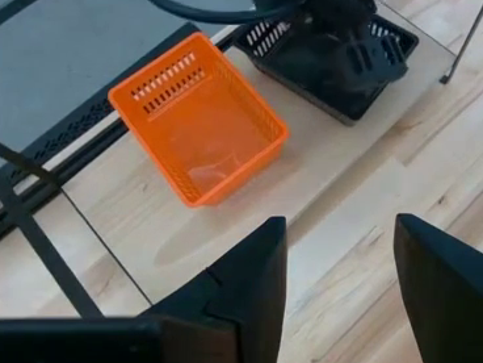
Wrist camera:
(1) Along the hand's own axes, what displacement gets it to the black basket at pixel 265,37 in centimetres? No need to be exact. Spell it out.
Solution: Left by five centimetres, up by two centimetres and forward by forty-one centimetres.
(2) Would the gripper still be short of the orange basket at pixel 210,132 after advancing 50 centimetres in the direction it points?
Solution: No.
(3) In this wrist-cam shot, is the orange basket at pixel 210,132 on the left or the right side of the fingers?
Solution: Left.
